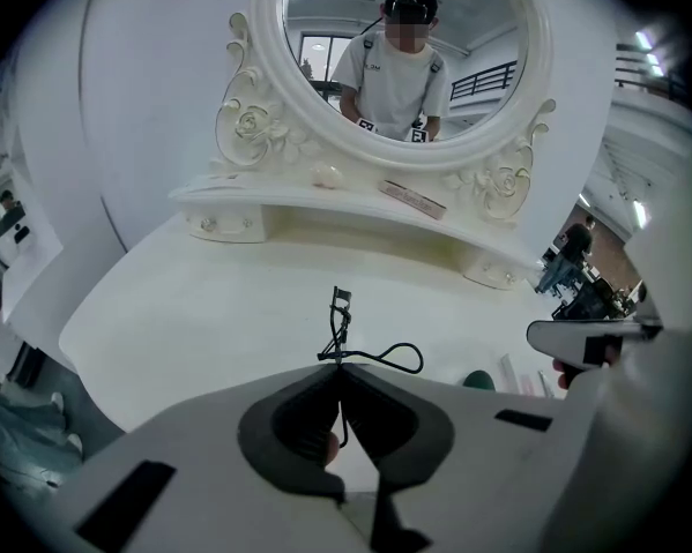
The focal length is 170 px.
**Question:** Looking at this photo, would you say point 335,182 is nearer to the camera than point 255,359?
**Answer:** No

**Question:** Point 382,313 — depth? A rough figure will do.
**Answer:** About 219 mm

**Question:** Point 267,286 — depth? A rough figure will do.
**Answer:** About 217 mm

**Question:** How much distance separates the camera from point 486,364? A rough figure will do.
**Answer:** About 181 mm

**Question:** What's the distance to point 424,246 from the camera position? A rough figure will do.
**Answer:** About 375 mm

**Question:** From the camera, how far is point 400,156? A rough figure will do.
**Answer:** About 263 mm

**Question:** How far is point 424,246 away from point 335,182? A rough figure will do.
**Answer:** About 238 mm

